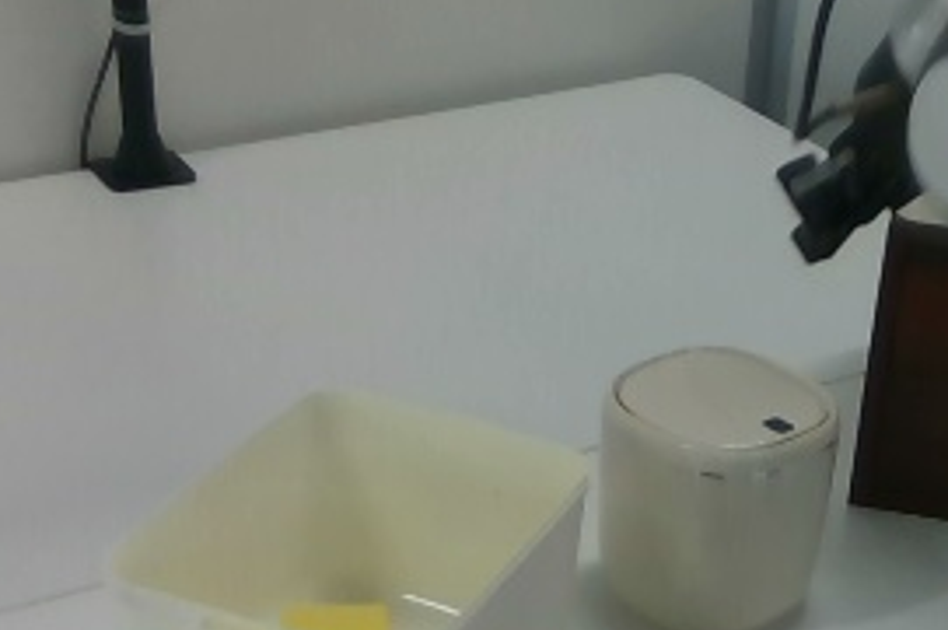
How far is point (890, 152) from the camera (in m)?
1.051
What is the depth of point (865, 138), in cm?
105.6
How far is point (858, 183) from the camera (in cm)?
108.9
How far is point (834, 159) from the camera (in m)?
1.074
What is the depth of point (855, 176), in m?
1.076
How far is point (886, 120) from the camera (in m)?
1.039
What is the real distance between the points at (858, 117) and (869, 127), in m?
0.009
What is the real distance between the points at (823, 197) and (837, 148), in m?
0.026
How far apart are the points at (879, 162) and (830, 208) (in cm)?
5.9
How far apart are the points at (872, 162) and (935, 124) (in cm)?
21.1
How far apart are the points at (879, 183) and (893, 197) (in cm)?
3.6
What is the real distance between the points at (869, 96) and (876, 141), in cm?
2.2
